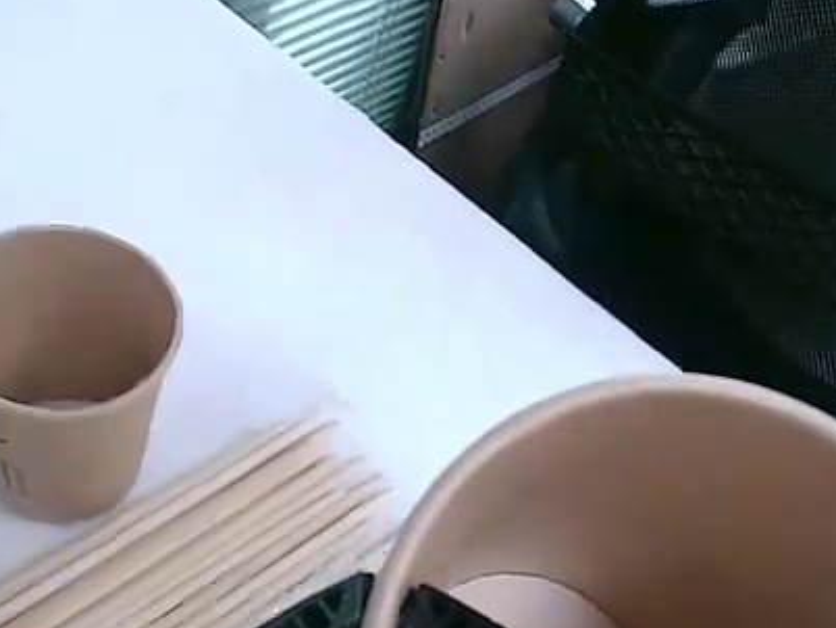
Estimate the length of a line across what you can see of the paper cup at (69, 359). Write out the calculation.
Actual span: about 9.0 cm
Opposite edges: (4, 234), (133, 480)
Span in the image = sqrt((133 - 4)^2 + (480 - 234)^2) = 278 px
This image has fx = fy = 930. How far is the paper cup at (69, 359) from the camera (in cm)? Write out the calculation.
Depth = focal length * actual span / span in the image = 930 * 9.0 / 278 = 30.1 cm
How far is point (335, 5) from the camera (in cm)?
101.6
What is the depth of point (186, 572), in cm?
33.7
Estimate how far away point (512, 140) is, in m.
1.291
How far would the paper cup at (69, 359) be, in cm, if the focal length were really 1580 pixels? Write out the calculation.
Depth = focal length * actual span / span in the image = 1580 * 9.0 / 278 = 51.2 cm
